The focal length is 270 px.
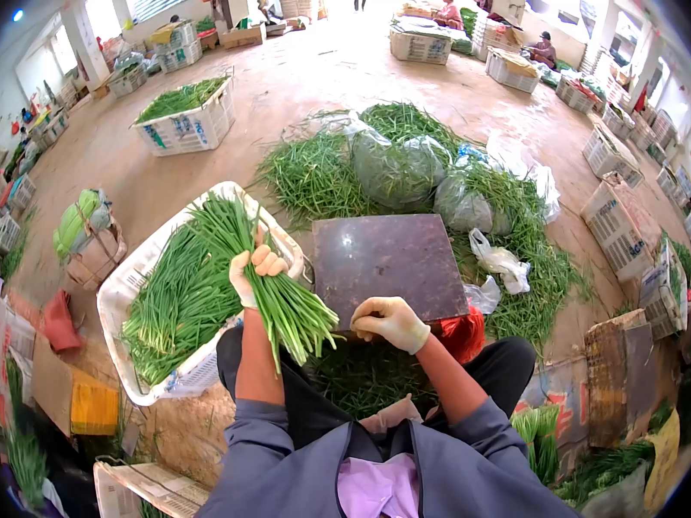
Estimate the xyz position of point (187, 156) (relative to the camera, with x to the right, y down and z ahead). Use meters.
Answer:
(-1.043, -0.685, 1.439)

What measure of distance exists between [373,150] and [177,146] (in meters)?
1.285

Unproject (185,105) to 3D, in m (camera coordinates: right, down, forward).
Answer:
(-0.929, -0.901, 1.146)

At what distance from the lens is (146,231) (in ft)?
3.953

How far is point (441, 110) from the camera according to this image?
5.648 ft

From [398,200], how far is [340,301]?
615mm

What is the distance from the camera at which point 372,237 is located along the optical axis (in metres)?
0.839

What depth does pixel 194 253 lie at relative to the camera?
74.1cm

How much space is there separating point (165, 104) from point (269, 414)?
1761 millimetres

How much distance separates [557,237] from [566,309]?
425 mm

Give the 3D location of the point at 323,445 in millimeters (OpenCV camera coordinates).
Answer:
(-29, 252, 294)

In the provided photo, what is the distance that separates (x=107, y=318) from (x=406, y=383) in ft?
3.426

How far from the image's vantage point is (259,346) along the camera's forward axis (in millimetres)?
431

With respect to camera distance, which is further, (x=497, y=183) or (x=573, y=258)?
(x=573, y=258)

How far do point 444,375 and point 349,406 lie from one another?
1.604ft

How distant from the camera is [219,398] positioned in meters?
0.805

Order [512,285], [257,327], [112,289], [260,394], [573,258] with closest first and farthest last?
[260,394] → [257,327] → [112,289] → [512,285] → [573,258]

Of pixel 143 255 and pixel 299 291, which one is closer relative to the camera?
pixel 299 291

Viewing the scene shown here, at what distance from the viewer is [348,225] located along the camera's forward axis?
33.60 inches

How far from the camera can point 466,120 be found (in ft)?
5.477

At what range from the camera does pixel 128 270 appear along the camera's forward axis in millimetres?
714

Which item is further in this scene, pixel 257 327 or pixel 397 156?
pixel 397 156

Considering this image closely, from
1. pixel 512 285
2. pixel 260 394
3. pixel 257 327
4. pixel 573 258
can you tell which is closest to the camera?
pixel 260 394
